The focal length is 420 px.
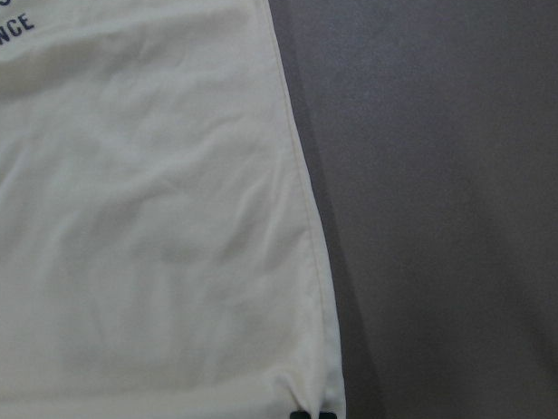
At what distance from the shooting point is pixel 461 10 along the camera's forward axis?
205 millimetres

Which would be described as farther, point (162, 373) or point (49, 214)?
point (49, 214)

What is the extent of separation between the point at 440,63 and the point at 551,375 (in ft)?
0.46

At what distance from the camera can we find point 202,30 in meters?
0.21

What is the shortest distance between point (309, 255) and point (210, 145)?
0.07 metres

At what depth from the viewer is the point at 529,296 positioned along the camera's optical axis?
166 millimetres

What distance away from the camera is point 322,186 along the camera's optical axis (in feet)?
0.61

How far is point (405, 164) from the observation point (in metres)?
0.19

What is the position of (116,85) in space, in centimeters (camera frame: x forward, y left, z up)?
(20.6, 8.0, 6.1)

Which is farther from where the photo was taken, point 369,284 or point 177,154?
point 177,154

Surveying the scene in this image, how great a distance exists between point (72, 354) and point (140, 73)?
0.437 ft

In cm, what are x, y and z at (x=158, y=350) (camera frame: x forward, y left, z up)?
(17.0, 4.9, -5.7)

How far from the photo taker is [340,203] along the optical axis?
18.3 cm

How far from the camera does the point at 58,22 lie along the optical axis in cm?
22.0

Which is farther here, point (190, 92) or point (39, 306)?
point (190, 92)

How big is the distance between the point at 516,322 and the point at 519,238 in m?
0.03

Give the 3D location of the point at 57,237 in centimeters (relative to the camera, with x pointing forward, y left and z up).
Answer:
(18.7, 9.9, -1.2)

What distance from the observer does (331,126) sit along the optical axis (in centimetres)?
19.4

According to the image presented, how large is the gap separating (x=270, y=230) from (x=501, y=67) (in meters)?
0.13

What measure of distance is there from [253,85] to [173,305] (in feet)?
0.35

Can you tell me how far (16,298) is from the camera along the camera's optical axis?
7.09 inches
